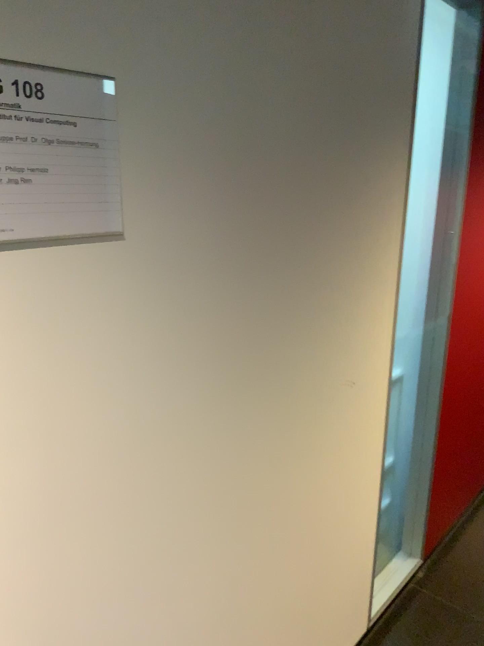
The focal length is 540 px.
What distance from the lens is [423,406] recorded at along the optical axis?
6.82 feet

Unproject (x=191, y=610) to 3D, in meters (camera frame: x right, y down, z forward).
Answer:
(-0.10, 0.60, 1.09)

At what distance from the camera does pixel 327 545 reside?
1.51 metres

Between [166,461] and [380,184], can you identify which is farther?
[380,184]

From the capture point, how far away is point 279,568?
1332 millimetres

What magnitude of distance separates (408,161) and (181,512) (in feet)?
3.59

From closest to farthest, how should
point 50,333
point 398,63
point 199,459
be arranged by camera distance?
1. point 50,333
2. point 199,459
3. point 398,63

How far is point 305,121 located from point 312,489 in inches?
35.3

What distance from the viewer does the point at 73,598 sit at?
0.85m

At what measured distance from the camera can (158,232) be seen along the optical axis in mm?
858

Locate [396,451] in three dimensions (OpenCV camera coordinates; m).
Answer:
(0.61, 0.53, 2.12)

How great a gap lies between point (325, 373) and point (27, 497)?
77 cm

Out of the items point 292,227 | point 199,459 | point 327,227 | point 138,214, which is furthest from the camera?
point 327,227

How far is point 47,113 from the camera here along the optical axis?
0.68 meters

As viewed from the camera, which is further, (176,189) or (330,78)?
(330,78)

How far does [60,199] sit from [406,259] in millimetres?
1493

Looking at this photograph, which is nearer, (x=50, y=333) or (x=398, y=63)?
(x=50, y=333)

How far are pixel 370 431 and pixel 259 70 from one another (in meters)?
1.07

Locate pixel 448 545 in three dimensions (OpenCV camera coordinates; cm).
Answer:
(94, 103, 242)

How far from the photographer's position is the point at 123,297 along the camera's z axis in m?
0.83

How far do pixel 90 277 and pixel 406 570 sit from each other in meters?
1.98

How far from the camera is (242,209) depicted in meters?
1.00

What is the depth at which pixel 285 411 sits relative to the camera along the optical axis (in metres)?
1.22
